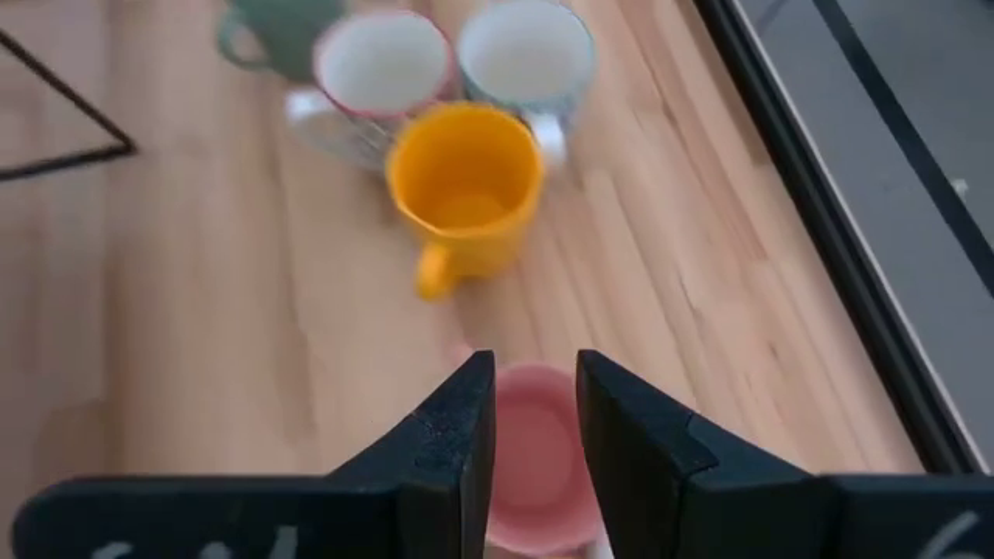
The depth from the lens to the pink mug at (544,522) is 0.25m.
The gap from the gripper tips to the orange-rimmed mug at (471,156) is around 0.25m.
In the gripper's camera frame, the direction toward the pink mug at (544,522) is down.
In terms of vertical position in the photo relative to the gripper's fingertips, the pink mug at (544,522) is further down.
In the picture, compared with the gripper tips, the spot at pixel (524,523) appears lower.
